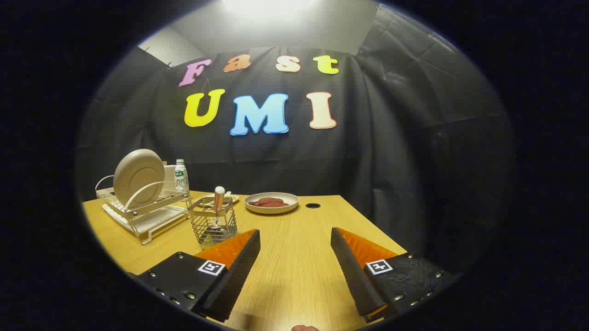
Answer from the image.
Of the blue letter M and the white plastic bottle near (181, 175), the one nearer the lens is the white plastic bottle.
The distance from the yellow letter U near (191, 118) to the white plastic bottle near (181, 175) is fifty-seven centimetres.
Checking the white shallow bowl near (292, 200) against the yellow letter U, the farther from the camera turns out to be the yellow letter U.
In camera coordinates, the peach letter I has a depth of eighty-four centimetres.
